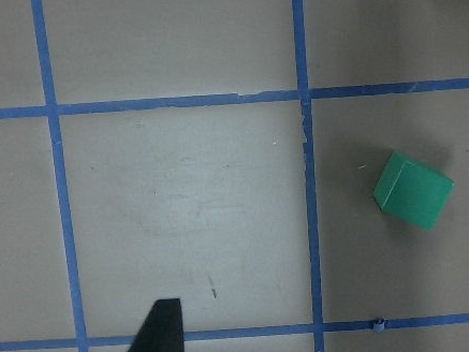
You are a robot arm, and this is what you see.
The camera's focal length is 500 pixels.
quick check: the green cube at [411, 191] left or right of the tool tip
Right

Moving forward 200 millimetres along where it's aimed, does the hand stay short of the green cube at [411, 191]? Write 1 for yes and 0 for no.
1

